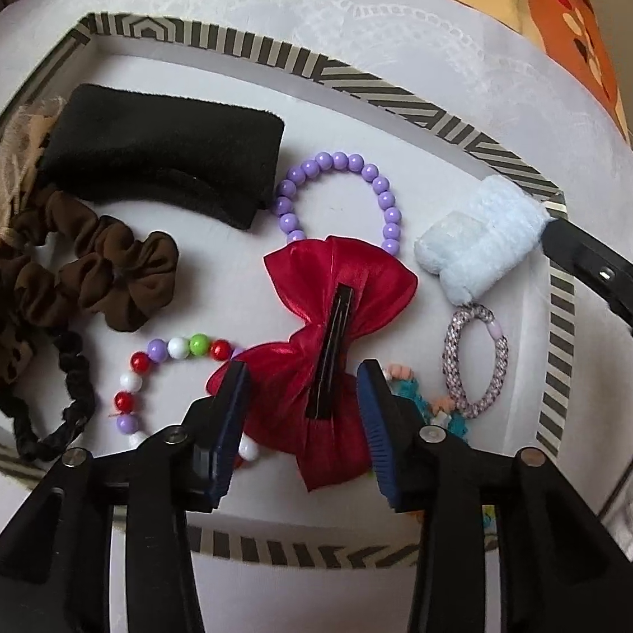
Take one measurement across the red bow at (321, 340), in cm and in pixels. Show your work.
Real size ~ 9.4 cm
Edges: (292, 453), (348, 238)
Apparent size = sqrt((348 - 292)**2 + (453 - 238)**2) = 222 px
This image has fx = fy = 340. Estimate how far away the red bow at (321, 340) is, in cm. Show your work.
Distance from the camera = focal length * real size / apparent size = 340 * 9.4 / 222 = 14.4 cm
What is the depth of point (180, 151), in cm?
13.1
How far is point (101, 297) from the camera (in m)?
0.119
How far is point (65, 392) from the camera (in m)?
0.120
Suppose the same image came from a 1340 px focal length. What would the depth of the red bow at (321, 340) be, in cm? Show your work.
Distance from the camera = focal length * real size / apparent size = 1340 * 9.4 / 222 = 56.7 cm
